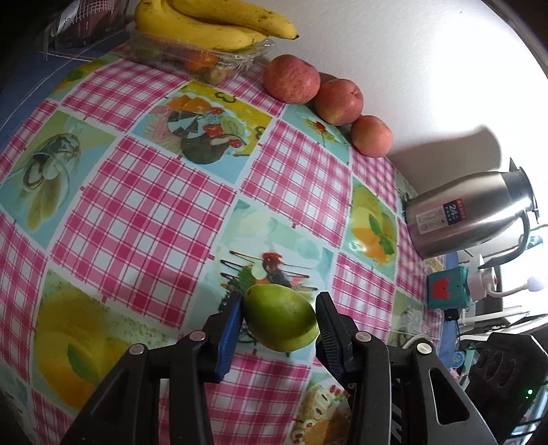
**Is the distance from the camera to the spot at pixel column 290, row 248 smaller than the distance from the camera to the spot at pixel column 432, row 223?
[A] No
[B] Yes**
B

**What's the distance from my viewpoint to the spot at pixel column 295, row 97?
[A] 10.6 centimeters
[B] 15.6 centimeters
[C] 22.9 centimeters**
C

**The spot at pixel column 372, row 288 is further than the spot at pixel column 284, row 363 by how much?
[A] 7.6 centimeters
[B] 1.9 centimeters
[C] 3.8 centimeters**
A

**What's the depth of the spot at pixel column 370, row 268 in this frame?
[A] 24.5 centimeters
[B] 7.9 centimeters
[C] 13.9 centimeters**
A

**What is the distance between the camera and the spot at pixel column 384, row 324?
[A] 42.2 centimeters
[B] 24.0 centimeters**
B

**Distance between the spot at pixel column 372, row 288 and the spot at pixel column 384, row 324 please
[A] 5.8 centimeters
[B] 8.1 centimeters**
A

